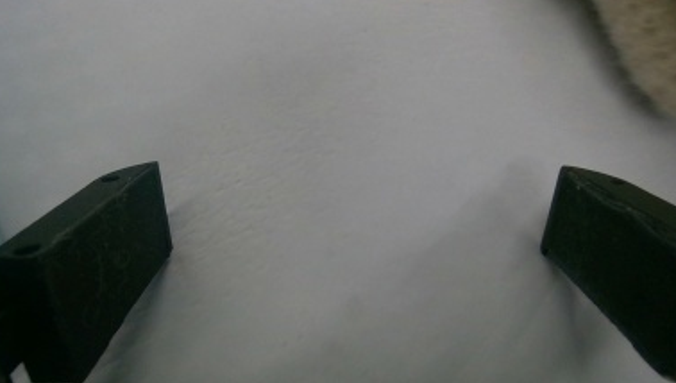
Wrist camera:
<question>What's the distance from my viewpoint to pixel x=474, y=342? Report lengths in metres. No need to be exact.</question>
<answer>0.09</answer>
<question>I want to know how far pixel x=489, y=251 is from the camera. Report lengths in metres. No need to be exact.</question>
<answer>0.10</answer>
<question>How far back from the lens is the glove at pixel x=659, y=47? Report lengths in metres. No need to be exact.</question>
<answer>0.12</answer>
<question>Let me know the depth of pixel x=439, y=369. Report lengths in metres. No need to be exact.</question>
<answer>0.09</answer>
<question>How far is it from pixel x=439, y=369 over to the glove at pixel x=659, y=47? Report lengths in metres. No need to be exact.</question>
<answer>0.11</answer>
